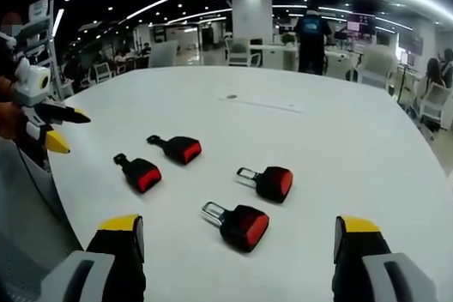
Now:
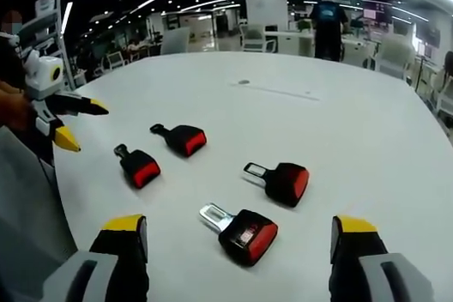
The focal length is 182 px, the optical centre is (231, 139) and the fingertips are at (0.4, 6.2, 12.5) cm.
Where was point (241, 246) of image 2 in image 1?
[240, 234]
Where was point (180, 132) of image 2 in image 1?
[177, 142]
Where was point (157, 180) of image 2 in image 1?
[158, 185]
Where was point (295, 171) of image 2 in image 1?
[281, 173]
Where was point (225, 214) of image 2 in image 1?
[223, 210]
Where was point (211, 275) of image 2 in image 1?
[214, 262]
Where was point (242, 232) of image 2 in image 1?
[240, 223]
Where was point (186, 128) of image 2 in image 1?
[182, 139]
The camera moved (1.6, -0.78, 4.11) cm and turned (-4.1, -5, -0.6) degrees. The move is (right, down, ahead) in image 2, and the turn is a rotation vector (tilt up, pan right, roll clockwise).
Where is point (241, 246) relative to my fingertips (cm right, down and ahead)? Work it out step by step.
In image 1: (240, 234)
Lens distortion: too large to triangulate
Estimated depth ≈ 15.2 cm
Right of the camera ≈ 0.9 cm
Down from the camera ≈ 10.2 cm
Offset = (right, down, depth) - fingertips = (0.9, 10.2, 15.2) - (0.4, 6.2, 12.5) = (0.5, 4.0, 2.7) cm
Between the fingers? no
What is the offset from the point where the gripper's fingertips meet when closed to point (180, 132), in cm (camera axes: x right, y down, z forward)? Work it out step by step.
In image 1: (177, 142)
Lens distortion: small
Corrected for the turn = (177, 142) rotated by (4.1, 5, 0.6) degrees = (194, 129)
Disparity in x = 194 - 180 = 14 px
Pixels from centre = 194 - 231 = -37 px
Depth = (focal length × move right - pixels from centre × move ahead) / disparity = (182 × 1.6 - (-37) × 4.11) / 14 = (291.2 - (-152.07)) / 14 = 443.27 / 14 = 31.7 cm
Right of the camera ≈ -9.1 cm
Down from the camera ≈ -1.3 cm
Offset = (right, down, depth) - fingertips = (-9.1, -1.3, 31.7) - (0.4, 6.2, 12.5) = (-9.5, -7.5, 19.2) cm
Between the fingers? no
